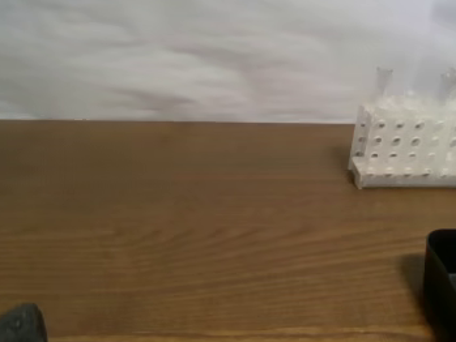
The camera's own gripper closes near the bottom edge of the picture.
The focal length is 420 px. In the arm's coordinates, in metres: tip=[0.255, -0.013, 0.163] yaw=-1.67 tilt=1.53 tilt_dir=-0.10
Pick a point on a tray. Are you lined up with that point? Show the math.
Tray: at (447, 298)
Going straight down, the gripper lands: below the image
Offset right in the image ≈ 0.143 m
Offset up in the image ≈ 0.158 m
Image right, in the arm's axes = (cos(yaw), sin(yaw)) = (cos(-1.67), sin(-1.67)) = (-0.099, -0.995)
Image up, in the arm's axes = (-sin(yaw), cos(yaw)) = (0.995, -0.099)
Move = offset right × image right + offset up × image up = 0.143 × (-0.099, -0.995) + 0.158 × (0.995, -0.099) = (0.143, -0.158) m
Goal = tip + move = (0.255, -0.013) + (0.143, -0.158) = (0.398, -0.171) m
Length of the move = √(0.143² + (-0.158)²) = 0.213 m
Lined up (within 0.02 m)? 0.213 ≥ 0.02, so no
